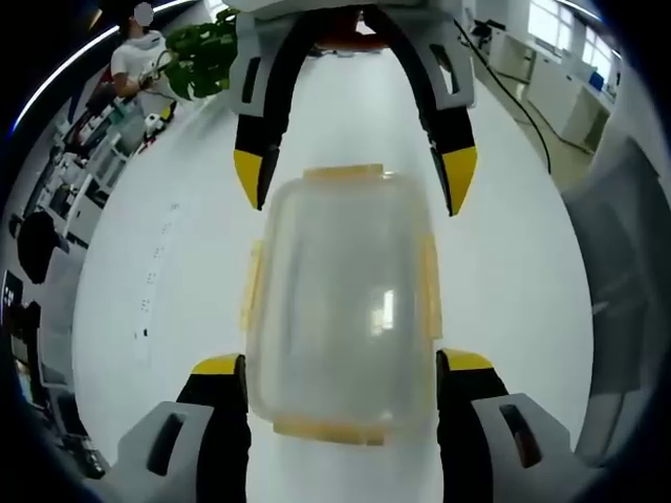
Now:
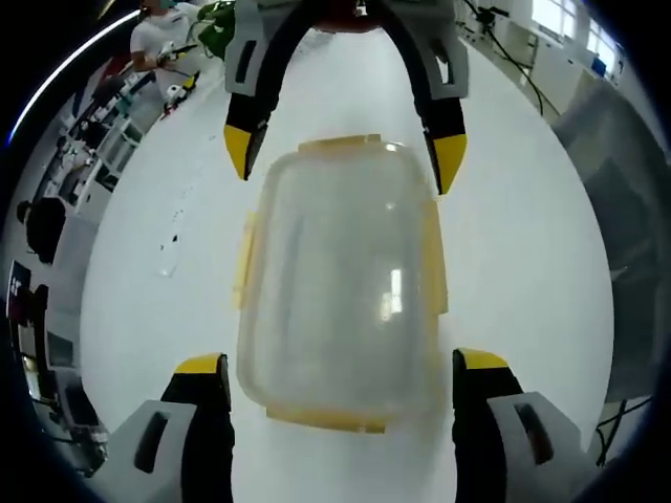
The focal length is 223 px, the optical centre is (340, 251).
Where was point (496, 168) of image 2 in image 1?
[487, 293]
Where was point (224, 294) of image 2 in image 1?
hidden
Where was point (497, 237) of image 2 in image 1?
hidden
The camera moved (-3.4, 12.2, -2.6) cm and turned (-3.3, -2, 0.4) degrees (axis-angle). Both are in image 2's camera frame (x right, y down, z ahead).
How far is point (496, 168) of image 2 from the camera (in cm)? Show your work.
Same point in image 1: (487, 293)
Lens distortion: too large to triangulate
Estimated depth ~ 19.3 cm
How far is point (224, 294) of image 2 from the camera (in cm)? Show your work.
Same point in image 1: hidden, so can't triangulate
Estimated depth ~ 20.1 cm
